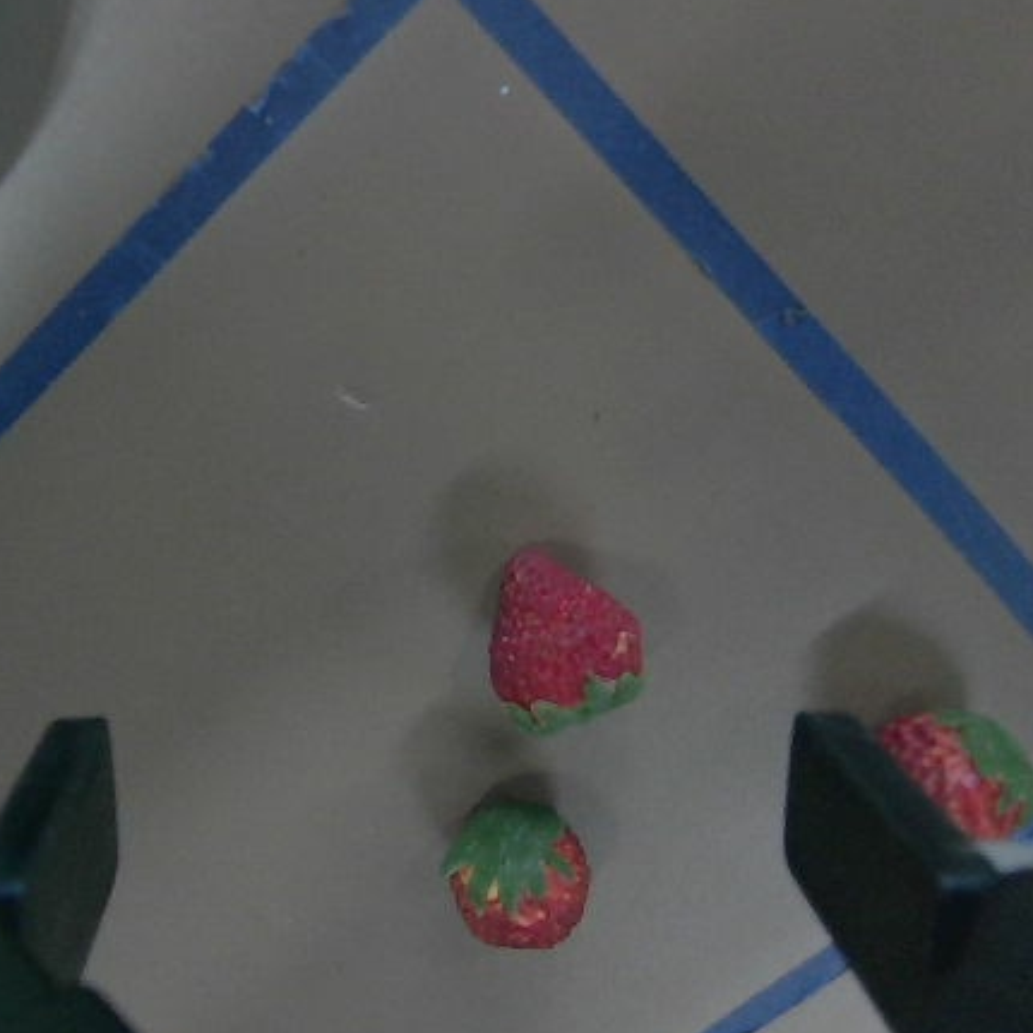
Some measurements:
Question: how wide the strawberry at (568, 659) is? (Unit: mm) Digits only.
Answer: 29

